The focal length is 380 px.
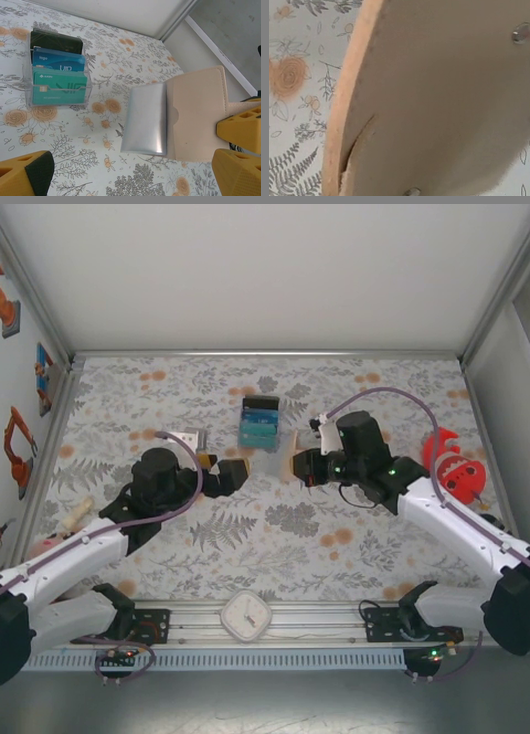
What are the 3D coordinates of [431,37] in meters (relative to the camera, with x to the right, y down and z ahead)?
(0.007, -0.013, 0.086)

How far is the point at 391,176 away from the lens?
4.39 inches

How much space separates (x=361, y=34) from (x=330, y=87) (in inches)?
10.87

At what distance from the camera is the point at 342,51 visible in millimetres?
348

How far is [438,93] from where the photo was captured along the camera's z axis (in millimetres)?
102

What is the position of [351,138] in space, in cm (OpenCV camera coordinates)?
(-1.0, 0.8, 8.0)

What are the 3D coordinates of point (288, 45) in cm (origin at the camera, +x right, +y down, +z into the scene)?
(-11.4, -5.4, 37.8)

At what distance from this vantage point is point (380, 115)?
88 millimetres

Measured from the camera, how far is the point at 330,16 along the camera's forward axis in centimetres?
36.6

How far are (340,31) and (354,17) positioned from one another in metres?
0.019

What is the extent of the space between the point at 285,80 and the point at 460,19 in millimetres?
306

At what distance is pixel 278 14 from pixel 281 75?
73 mm

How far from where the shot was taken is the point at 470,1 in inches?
3.44

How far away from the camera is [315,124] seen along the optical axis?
33.8 centimetres

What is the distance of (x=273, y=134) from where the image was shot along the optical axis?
354 mm

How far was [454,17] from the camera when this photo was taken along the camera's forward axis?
87 millimetres
